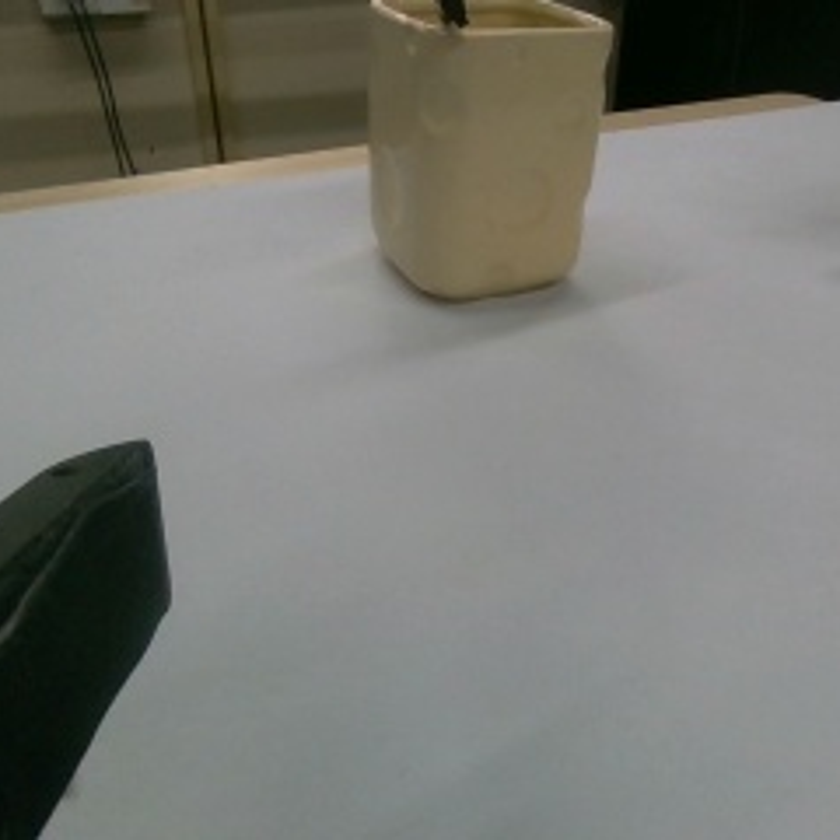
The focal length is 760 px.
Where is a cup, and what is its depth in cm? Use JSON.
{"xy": [484, 89], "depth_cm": 27.4}
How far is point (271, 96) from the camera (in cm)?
148.3
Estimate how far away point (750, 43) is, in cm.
142.7
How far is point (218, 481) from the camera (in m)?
0.238
